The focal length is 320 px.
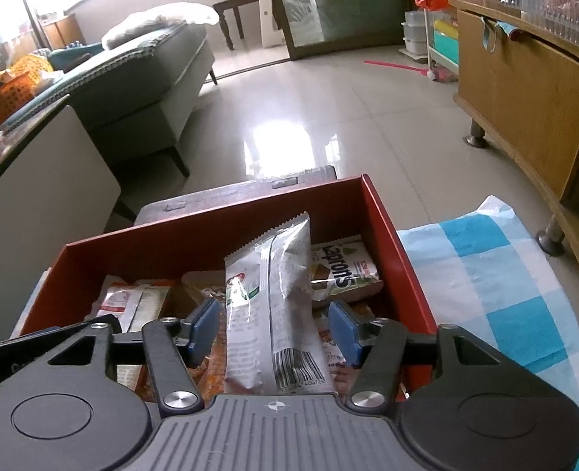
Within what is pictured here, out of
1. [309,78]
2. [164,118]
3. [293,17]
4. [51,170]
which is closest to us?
[51,170]

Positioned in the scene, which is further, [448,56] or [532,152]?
[448,56]

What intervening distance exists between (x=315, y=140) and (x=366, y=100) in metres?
0.296

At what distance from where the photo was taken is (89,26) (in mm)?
2052

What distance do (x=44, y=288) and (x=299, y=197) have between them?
0.228 meters

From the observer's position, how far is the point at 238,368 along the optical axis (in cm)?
15.0

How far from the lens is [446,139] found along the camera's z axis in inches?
29.97

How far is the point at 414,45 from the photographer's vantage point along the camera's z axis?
3.828ft

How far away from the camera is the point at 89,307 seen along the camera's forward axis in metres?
0.256

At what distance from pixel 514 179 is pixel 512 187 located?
0.030 metres

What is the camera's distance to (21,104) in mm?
712

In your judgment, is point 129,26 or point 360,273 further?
point 129,26

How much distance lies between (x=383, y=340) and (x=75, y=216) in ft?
2.133

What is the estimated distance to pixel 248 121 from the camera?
1.071 metres

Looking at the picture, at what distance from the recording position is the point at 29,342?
0.091 meters

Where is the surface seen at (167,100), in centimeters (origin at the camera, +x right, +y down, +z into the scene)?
(-31.8, -35.5, 74.0)

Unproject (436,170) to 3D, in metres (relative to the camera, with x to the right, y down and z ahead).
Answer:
(0.351, -0.154, 0.690)

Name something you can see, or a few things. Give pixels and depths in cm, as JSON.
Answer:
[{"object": "wooden sideboard", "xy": [532, 97], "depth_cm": 38.0}]
